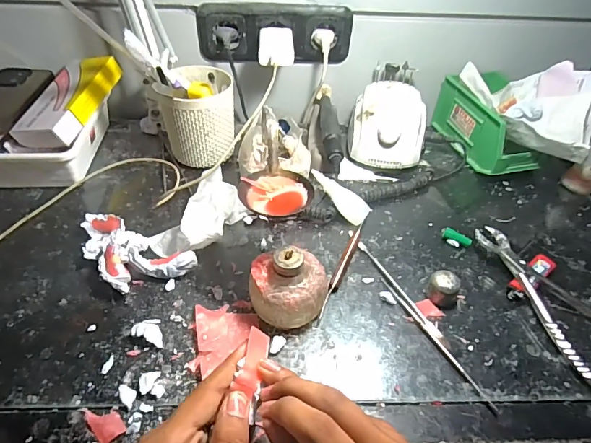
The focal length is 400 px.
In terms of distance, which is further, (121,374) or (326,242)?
(326,242)

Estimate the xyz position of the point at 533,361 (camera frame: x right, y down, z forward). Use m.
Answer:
(0.226, 0.133, 0.381)

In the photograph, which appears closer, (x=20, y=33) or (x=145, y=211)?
(x=145, y=211)

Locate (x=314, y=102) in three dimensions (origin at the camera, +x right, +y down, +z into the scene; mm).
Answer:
(30, -188, 632)

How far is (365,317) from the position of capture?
0.411 meters

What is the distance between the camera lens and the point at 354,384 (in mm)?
362

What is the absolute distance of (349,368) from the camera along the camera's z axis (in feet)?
1.221

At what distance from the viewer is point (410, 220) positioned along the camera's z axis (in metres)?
0.512

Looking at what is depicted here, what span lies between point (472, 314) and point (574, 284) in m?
0.133

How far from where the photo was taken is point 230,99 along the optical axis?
1.720 ft

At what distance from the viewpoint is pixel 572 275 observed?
0.456 m

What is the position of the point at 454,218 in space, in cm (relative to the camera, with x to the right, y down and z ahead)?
(20.5, -0.4, 52.0)

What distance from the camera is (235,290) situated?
1.389 ft

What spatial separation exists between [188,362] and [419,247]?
0.287 meters

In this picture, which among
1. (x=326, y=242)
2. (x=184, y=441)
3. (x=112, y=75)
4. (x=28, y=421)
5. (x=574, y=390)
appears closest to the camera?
(x=184, y=441)

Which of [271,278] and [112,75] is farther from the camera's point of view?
[112,75]

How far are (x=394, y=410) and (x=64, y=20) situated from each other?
24.70 inches

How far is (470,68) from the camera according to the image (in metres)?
0.565

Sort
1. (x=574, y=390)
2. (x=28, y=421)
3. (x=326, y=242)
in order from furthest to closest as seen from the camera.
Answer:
1. (x=326, y=242)
2. (x=574, y=390)
3. (x=28, y=421)

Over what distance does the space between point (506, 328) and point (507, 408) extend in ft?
0.271

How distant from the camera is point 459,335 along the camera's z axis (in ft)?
1.310

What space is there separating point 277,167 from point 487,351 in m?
0.273

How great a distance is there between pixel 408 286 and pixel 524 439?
0.166 metres
